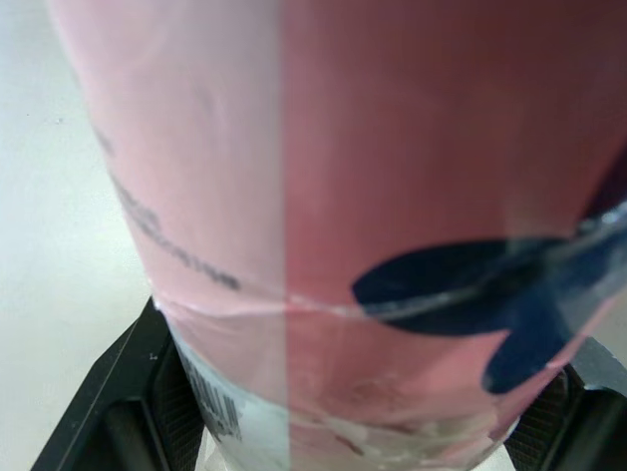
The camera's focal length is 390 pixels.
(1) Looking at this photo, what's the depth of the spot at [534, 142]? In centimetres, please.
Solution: 6.0 cm
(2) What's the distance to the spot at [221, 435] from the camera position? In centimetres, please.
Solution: 6.6 cm
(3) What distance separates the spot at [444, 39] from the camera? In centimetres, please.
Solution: 6.2 cm
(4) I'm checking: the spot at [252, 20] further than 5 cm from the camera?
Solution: yes
